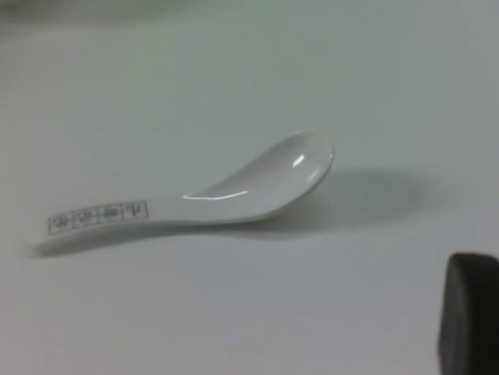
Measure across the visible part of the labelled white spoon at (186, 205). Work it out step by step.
True size: about 12.7 cm
Opposite edges: (42, 253), (333, 158)
Apparent size = sqrt((333 - 42)^2 + (253 - 158)^2) = 306 px
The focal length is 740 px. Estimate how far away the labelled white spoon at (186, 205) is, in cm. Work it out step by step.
Depth = focal length * true size / apparent size = 740 * 12.7 / 306 = 30.7 cm
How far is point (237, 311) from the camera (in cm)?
28.7
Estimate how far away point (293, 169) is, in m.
0.32
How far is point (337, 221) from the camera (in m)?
0.33
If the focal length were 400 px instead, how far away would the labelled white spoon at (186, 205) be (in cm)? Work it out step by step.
Depth = focal length * true size / apparent size = 400 * 12.7 / 306 = 16.6 cm
